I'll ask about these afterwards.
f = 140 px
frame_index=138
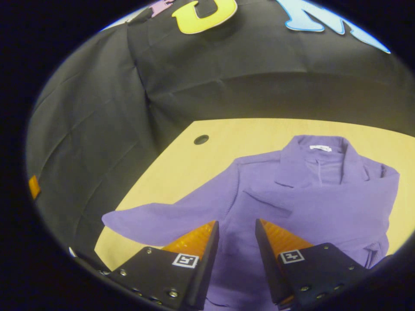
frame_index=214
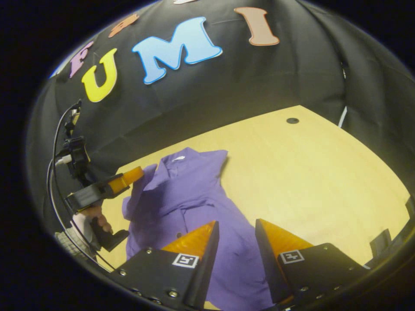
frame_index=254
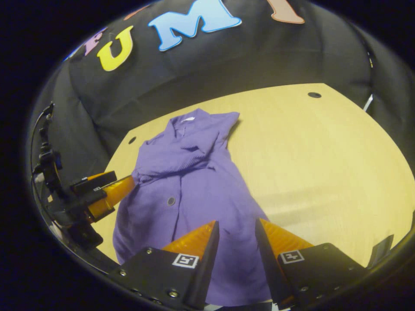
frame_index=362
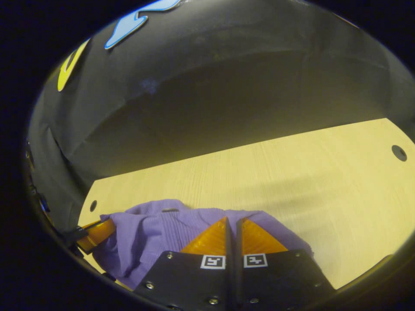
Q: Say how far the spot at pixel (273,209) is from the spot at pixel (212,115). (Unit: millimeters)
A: 201 mm.
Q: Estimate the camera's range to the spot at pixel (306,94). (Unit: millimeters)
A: 178 mm.
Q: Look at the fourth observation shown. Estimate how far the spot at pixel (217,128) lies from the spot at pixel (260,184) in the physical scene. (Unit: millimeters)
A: 141 mm.
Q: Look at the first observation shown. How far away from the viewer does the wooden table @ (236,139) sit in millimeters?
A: 405 mm.
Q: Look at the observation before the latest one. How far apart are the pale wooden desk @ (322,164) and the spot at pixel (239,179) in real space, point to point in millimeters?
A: 168 mm.
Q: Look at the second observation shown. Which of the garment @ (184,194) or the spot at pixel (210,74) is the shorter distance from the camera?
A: The garment @ (184,194).
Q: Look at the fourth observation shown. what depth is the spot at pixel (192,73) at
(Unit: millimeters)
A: 187 mm.
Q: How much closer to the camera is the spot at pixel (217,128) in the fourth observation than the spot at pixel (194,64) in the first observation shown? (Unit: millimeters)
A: 142 mm.
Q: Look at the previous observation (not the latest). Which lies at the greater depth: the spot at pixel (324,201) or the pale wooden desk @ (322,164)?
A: The pale wooden desk @ (322,164).
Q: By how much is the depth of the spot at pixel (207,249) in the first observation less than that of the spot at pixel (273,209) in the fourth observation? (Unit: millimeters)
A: 68 mm.
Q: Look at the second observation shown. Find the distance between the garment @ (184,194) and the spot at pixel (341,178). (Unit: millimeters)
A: 410 mm.
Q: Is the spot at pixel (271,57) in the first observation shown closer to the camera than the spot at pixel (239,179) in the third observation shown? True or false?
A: False.
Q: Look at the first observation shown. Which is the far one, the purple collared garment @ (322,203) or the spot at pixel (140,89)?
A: The spot at pixel (140,89).
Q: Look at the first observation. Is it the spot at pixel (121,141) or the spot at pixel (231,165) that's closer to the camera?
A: The spot at pixel (231,165).
